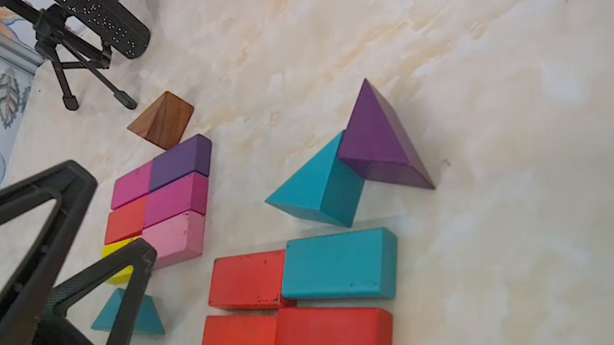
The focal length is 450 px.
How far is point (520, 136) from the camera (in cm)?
19.9
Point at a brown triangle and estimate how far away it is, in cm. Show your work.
Pixel: (159, 125)
Edges: (149, 141), (175, 95)
Size in pixels = √((175 − 149)² + (141 − 95)²) = 53 px
True size ≈ 4.2 cm
Distance = focal length × true size ÷ size in pixels = 450 × 4.2 ÷ 53 = 35.7 cm
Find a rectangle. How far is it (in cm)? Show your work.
Pixel: (338, 265)
Edges: (339, 233), (339, 297)
Size in pixels = 297 − 233 = 64 px
True size ≈ 3.0 cm
Distance = focal length × true size ÷ size in pixels = 450 × 3.0 ÷ 64 = 21.1 cm
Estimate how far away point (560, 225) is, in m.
0.179
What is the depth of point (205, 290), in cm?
31.3
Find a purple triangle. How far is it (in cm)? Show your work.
Pixel: (379, 154)
Edges: (345, 163), (404, 131)
Size in pixels = √((404 − 345)² + (163 − 131)²) = 67 px
True size ≈ 3.1 cm
Distance = focal length × true size ÷ size in pixels = 450 × 3.1 ÷ 67 = 20.8 cm
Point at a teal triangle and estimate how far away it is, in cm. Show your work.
Pixel: (320, 192)
Edges: (302, 165), (352, 220)
Size in pixels = √((352 − 302)² + (220 − 165)²) = 74 px
True size ≈ 3.8 cm
Distance = focal length × true size ÷ size in pixels = 450 × 3.8 ÷ 74 = 23.1 cm
